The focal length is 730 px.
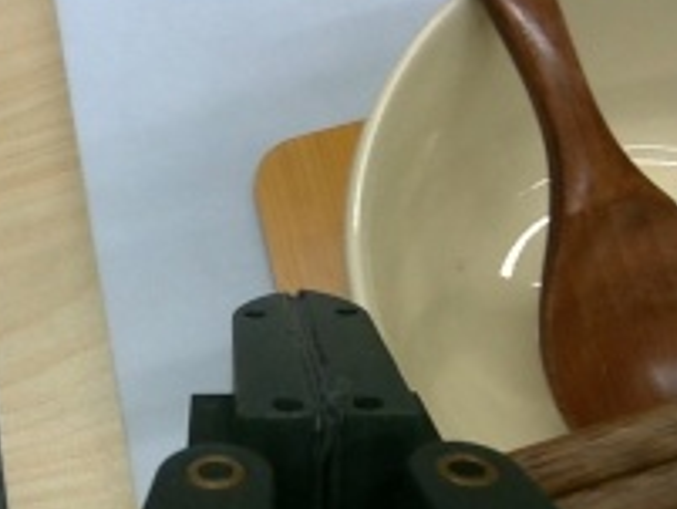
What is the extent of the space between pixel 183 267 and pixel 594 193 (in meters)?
0.100

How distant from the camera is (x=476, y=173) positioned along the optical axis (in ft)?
0.501

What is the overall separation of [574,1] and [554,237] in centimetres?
4.3

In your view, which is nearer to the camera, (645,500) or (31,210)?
(645,500)

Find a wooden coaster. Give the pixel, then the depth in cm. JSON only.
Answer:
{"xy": [304, 207], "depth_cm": 18.8}

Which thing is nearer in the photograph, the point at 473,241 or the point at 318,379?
the point at 318,379

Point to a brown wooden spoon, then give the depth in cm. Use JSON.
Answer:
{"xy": [638, 281], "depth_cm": 13.7}

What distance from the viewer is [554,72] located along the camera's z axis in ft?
0.418

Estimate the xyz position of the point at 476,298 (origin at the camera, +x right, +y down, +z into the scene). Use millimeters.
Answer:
(29, 10, 161)

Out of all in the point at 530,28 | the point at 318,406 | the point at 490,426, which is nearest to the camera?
the point at 318,406

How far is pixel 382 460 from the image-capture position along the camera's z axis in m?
0.078

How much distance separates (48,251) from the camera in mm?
211

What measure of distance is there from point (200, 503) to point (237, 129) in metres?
0.149

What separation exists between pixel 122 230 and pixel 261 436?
0.418ft

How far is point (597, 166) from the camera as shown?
0.132m

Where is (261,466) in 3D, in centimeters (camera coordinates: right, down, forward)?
(-0.8, 2.1, 7.0)

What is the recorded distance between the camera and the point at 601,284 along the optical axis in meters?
0.136

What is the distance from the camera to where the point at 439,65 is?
0.130 m

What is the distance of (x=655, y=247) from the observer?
0.451ft
